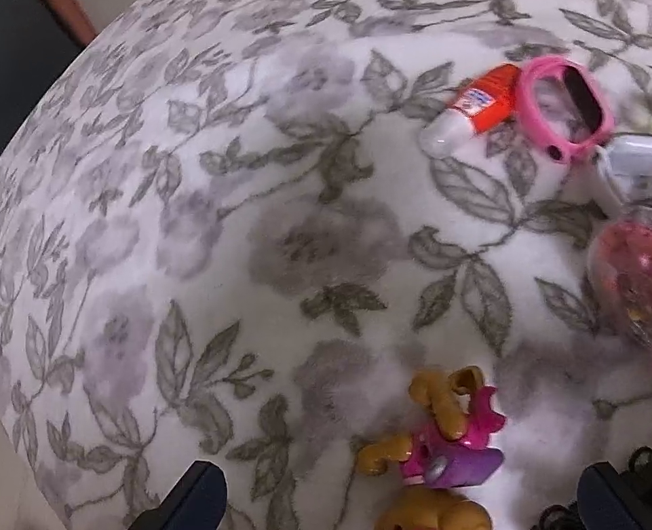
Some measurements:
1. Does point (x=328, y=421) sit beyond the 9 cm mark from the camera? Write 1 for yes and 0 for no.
1
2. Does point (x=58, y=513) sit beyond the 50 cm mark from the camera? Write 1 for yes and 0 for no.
0
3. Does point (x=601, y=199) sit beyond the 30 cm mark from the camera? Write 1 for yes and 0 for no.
0
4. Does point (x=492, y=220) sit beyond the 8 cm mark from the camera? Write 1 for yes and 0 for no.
1
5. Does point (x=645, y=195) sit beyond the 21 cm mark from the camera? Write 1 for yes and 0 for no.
0
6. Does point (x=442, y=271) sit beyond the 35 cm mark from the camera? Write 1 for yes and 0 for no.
0
